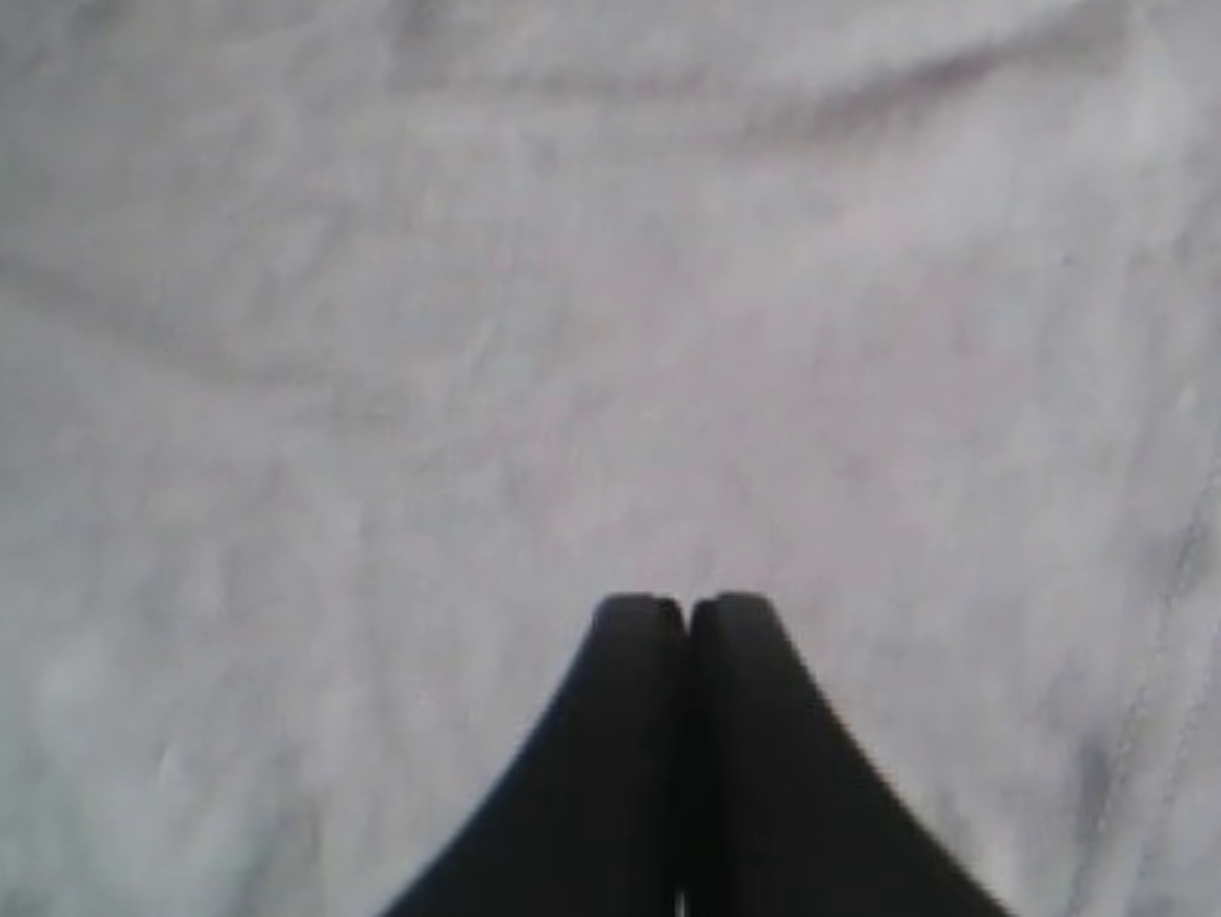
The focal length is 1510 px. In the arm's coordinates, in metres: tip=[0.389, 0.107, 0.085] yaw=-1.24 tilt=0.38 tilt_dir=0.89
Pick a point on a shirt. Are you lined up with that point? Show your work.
Shirt: at (473, 225)
Spot straight below the gripper: (808, 483)
Error right in the image: about -0.052 m
Error up in the image: about 0.037 m
Image right, in the arm's axes = (cos(yaw), sin(yaw)) = (cos(-1.24), sin(-1.24)) = (0.325, -0.946)
Image up, in the arm's axes = (-sin(yaw), cos(yaw)) = (0.946, 0.325)
Move = error right * image right + error up * image up = -0.052 * (0.325, -0.946) + 0.037 * (0.946, 0.325) = (0.018, 0.061) m
Target = tip + move = (0.389, 0.107) + (0.018, 0.061) = (0.407, 0.168) m
Distance to move = sqrt(0.018^2 + 0.061^2) = 0.064 m
Lined up (within 0.02 m)? 0.064 >= 0.02, so no
